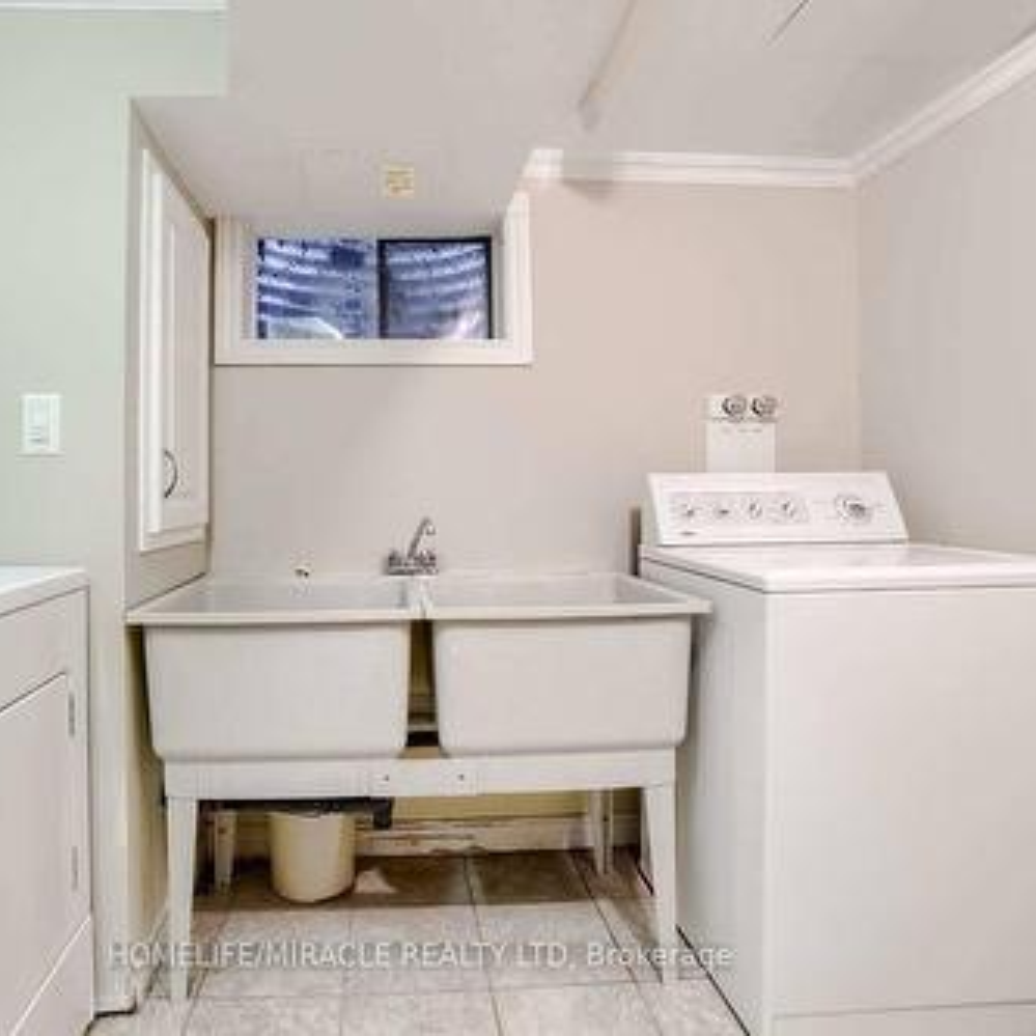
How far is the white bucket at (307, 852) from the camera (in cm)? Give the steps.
Edges: (312, 811), (312, 904)
Real size ≈ 25.5 cm
Size in the image = 904 - 811 = 93 px
Focal length ≈ 780 px
Distance from the camera = focal length · real size / size in the image = 780 · 25.5 / 93 = 213.9 cm
